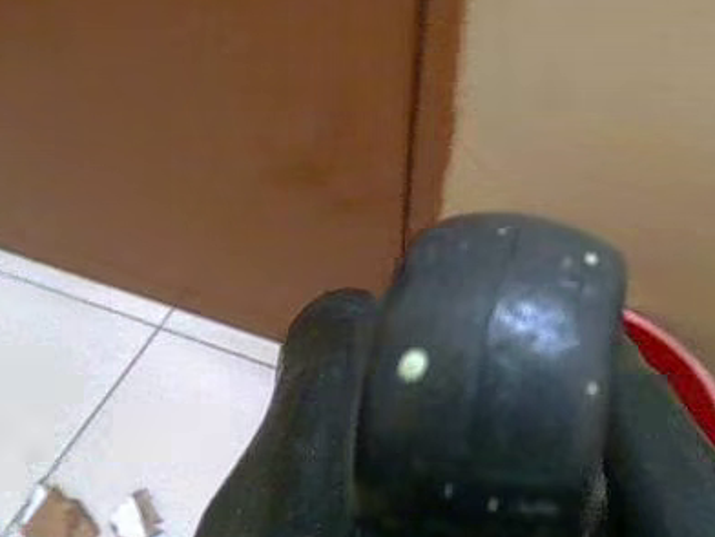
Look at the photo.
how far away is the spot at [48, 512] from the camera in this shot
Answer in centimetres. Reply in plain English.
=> The depth of the spot at [48, 512] is 90.5 centimetres.
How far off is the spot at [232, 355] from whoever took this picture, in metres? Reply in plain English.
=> The estimated depth of the spot at [232, 355] from the camera is 1.040 metres.
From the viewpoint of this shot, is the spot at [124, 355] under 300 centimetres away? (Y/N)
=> Y
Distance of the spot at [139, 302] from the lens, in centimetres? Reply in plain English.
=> Along the camera's viewing axis, the spot at [139, 302] is 112.6 centimetres out.
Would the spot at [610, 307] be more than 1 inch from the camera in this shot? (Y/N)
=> Y
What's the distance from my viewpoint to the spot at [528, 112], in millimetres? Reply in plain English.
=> Seen from the camera, the spot at [528, 112] lies at a depth of 594 millimetres.
